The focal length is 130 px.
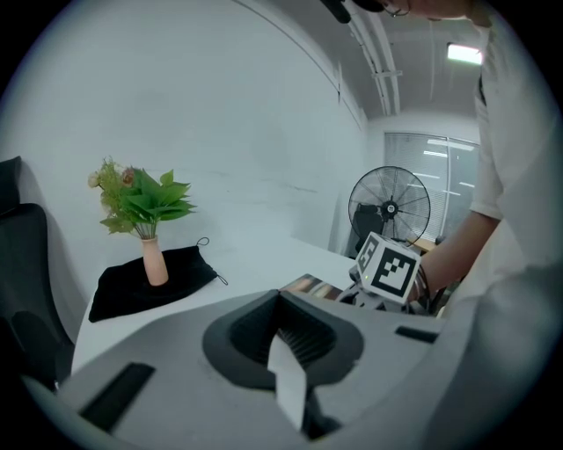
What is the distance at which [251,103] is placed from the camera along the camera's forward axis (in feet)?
1.478

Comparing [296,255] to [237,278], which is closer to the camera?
[237,278]

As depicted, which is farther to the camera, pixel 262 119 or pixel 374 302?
pixel 262 119

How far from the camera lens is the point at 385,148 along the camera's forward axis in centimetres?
180.7

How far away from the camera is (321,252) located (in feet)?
2.078

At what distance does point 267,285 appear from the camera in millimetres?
356

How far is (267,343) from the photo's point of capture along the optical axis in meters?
0.083

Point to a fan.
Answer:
(390, 206)

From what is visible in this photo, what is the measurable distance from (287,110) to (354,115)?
1476mm

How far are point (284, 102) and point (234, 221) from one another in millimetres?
686

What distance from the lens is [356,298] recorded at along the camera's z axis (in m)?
0.180

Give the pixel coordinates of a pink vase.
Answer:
[154,261]

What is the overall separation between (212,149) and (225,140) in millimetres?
67

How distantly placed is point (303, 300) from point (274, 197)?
0.622m

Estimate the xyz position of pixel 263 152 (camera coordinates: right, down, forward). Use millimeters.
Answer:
(-84, -334, 563)

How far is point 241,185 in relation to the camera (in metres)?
0.528

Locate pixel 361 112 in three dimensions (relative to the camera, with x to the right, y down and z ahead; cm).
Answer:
(126.0, -178.4, 154.3)

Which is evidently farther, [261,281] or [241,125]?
[241,125]

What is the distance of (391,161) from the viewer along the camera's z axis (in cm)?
180.4
